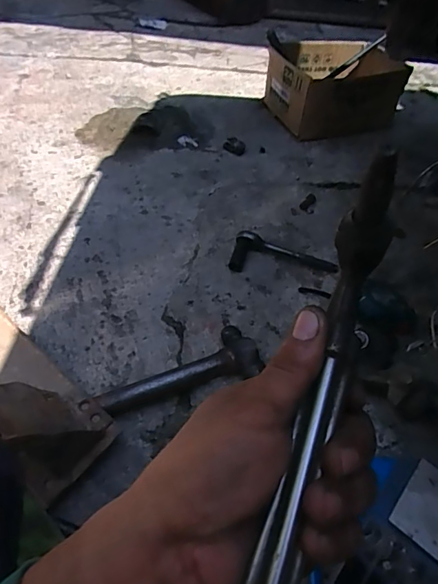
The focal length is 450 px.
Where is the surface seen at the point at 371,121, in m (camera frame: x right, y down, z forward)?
(0.475, -0.531, 1.388)

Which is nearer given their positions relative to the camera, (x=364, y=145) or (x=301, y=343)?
(x=301, y=343)

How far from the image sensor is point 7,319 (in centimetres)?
75.0

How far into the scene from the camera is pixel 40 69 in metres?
1.581

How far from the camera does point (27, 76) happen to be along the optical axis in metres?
1.546

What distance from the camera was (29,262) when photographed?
2.982ft

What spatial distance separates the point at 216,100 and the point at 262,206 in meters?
0.669

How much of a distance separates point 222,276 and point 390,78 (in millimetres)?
916

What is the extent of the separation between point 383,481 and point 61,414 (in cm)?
42.8

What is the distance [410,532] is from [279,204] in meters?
0.690

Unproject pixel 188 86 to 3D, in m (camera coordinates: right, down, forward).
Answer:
(-0.108, -0.722, 1.565)

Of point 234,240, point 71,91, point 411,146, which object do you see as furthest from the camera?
point 71,91

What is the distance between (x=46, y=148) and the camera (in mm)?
1222

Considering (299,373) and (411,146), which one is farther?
(411,146)

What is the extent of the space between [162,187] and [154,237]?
187 mm

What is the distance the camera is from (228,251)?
0.880 m

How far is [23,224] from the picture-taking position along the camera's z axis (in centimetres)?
99.1

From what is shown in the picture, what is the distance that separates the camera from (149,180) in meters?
1.121

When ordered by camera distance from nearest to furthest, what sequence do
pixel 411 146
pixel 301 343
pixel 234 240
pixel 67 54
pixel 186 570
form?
pixel 186 570 → pixel 301 343 → pixel 234 240 → pixel 411 146 → pixel 67 54

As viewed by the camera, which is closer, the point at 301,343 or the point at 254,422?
the point at 254,422

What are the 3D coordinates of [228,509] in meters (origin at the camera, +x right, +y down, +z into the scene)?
(0.004, 0.086, 0.176)

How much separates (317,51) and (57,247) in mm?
1076

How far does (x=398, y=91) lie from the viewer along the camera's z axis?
1364 mm
